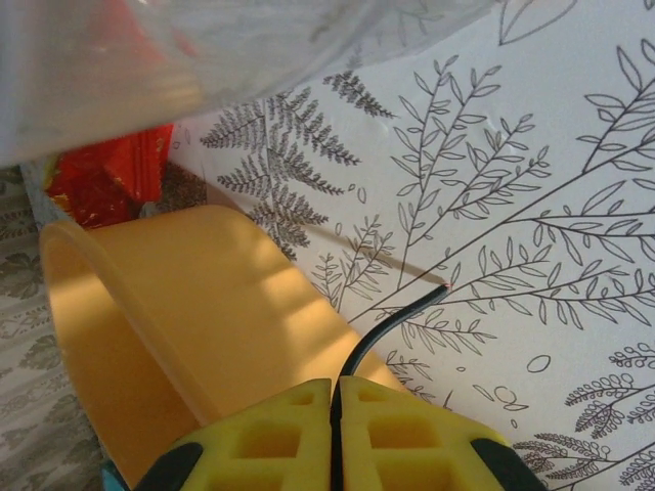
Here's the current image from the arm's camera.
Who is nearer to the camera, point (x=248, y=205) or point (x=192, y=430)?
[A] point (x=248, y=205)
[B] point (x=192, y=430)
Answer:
[A] point (x=248, y=205)
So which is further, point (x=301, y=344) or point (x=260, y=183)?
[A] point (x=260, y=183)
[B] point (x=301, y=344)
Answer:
[A] point (x=260, y=183)
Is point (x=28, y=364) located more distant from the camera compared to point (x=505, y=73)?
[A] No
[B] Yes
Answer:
[B] Yes
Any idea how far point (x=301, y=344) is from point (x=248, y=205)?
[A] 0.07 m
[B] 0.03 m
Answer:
[A] 0.07 m
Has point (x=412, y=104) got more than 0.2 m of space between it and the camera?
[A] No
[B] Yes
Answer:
[A] No
